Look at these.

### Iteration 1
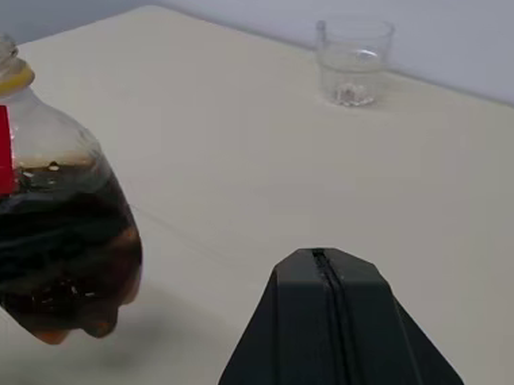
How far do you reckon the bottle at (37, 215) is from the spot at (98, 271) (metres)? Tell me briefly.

Approximately 0.038 meters.

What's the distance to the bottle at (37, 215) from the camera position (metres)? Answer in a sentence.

The depth is 0.224 meters.

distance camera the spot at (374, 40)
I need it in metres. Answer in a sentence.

The camera is 0.545 meters from the spot at (374, 40).

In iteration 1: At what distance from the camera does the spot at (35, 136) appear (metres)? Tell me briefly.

0.226 meters or so.


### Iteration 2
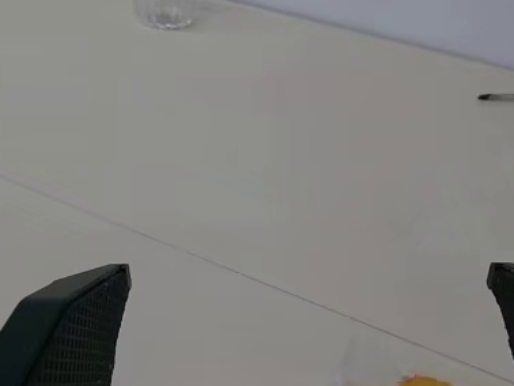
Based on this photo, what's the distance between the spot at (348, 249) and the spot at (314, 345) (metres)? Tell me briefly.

About 0.079 meters.

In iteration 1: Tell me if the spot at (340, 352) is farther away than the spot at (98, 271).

No.

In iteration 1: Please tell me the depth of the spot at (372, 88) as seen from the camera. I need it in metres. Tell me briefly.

Maybe 0.567 meters.


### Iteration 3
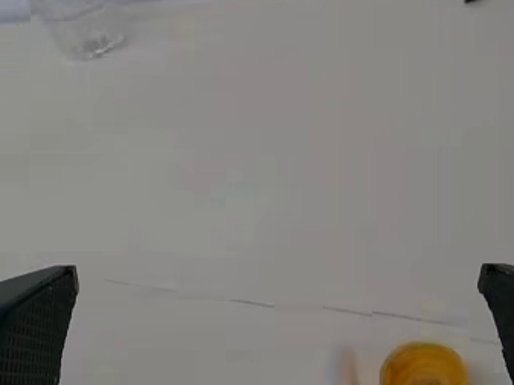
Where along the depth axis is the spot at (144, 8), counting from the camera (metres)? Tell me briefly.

Close to 0.605 meters.


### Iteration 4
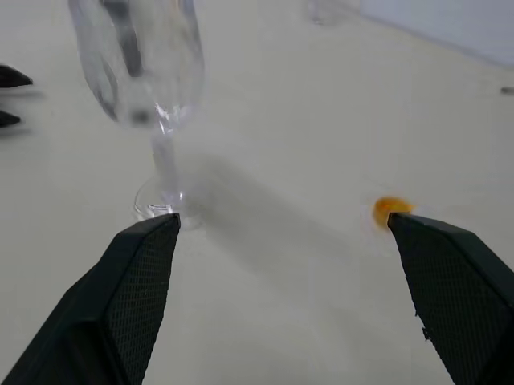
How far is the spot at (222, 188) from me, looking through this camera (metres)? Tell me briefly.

Close to 0.312 meters.

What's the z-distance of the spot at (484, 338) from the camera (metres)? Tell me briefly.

0.063 meters or so.

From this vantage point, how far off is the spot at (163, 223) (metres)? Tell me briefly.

0.089 meters or so.

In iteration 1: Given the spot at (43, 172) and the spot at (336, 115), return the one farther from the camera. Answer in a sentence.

It would be the spot at (336, 115).

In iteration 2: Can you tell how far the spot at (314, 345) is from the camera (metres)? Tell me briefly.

About 0.271 meters from the camera.

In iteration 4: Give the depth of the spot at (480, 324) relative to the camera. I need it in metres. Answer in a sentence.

That's 0.063 meters.

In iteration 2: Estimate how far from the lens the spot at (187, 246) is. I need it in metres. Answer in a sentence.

It's 0.319 meters away.

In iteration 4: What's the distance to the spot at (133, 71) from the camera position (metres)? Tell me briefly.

Approximately 0.174 meters.

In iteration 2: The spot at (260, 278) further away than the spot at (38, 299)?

Yes.

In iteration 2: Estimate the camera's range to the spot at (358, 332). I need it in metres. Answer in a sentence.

That's 0.280 meters.

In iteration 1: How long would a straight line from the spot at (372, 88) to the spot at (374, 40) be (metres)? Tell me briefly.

approx 0.050 meters

